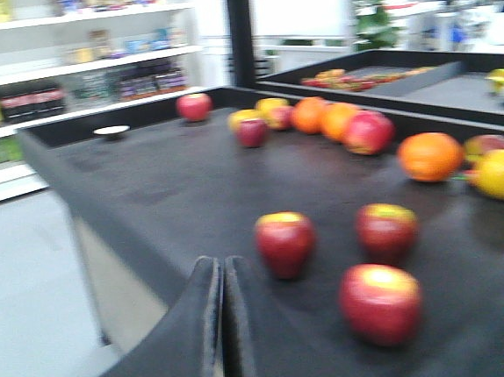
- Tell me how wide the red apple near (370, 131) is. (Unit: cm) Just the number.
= 10
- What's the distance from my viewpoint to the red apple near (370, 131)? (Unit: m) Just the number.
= 0.93
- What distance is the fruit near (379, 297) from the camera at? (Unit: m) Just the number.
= 0.42
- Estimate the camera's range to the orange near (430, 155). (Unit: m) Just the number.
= 0.77
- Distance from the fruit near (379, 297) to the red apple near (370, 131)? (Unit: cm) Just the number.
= 58
